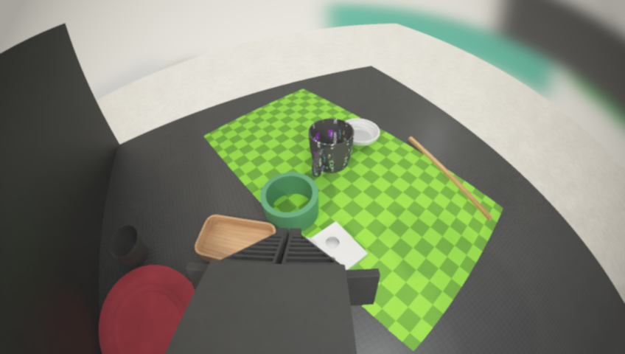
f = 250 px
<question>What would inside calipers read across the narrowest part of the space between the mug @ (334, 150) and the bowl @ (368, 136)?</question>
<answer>1.2 cm</answer>
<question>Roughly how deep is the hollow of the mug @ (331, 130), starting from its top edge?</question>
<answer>6.8 cm</answer>
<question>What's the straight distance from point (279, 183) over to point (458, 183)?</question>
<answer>35.4 cm</answer>
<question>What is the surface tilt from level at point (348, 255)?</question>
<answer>0°</answer>
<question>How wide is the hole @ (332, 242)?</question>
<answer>2.1 cm</answer>
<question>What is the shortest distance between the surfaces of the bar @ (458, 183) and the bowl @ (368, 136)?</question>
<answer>7.6 cm</answer>
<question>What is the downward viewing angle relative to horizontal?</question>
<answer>47°</answer>
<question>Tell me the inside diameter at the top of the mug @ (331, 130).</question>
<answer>8.1 cm</answer>
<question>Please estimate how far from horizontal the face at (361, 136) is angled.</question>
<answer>0°</answer>
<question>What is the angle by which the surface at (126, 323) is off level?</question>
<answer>0°</answer>
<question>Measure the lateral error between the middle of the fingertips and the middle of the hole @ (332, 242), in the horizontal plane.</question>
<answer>10.1 cm</answer>
